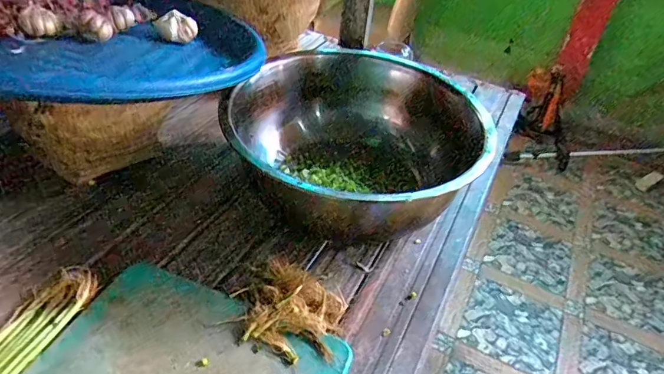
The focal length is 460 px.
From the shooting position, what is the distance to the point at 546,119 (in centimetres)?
253.9

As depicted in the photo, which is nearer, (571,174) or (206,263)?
(206,263)

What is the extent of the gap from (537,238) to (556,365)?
2.023 ft

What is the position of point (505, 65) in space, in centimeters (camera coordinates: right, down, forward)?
(90.0, -63.3, 238.9)

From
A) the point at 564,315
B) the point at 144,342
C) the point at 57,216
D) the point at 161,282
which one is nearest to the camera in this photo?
the point at 144,342

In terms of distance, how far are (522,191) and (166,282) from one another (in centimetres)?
212.6

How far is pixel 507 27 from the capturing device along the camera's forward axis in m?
2.02

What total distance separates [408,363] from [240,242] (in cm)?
26.4

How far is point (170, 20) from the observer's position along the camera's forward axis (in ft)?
2.25

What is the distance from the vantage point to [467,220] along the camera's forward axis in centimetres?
70.3

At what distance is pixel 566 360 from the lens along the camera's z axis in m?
1.65

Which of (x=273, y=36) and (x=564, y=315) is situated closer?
(x=273, y=36)

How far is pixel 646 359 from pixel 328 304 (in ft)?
5.61

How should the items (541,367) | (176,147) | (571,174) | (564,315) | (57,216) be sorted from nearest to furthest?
(57,216), (176,147), (541,367), (564,315), (571,174)

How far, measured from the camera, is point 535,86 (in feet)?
7.85

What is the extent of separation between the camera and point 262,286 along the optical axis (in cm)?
56.4

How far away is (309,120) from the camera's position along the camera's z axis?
2.423 feet

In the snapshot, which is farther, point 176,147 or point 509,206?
point 509,206

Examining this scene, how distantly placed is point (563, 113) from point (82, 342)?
2.51 m

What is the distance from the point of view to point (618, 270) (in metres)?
2.07

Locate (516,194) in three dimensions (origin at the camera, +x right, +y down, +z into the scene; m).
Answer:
(0.922, 0.040, 2.293)

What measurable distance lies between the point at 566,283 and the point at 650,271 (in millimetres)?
591

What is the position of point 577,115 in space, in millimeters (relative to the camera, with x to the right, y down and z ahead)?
(1286, -376, 2413)
